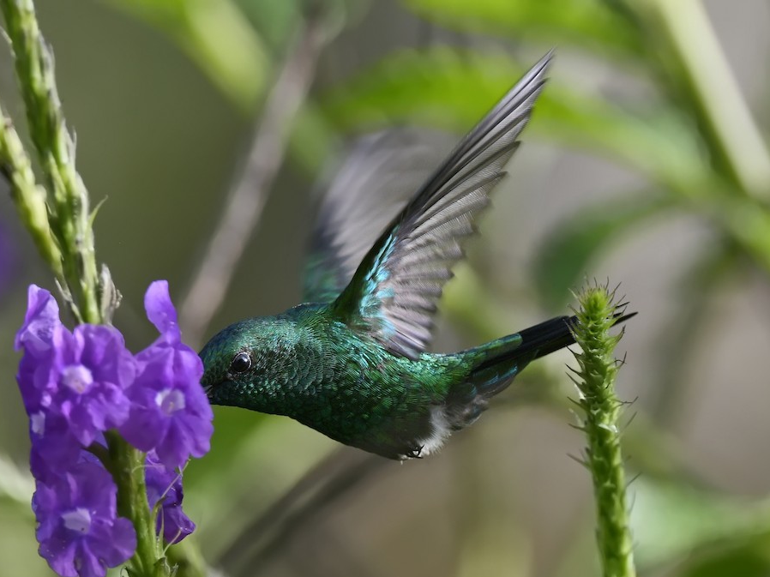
What's the grasp width for the thin brown twig at (255, 178)? Tell me briefly. -> The thin brown twig at (255, 178) is roughly 0.7 cm across.
Where along the depth axis is the purple flower cluster at (96, 406), counting from the camera? Tell me briefly. -> Measured from the camera, the purple flower cluster at (96, 406) is 26.3 cm away.
Give me a length estimate for the hummingbird at (387, 305). Tell me briefly. -> The true length of the hummingbird at (387, 305), not its pixel size, is 8.4 cm.
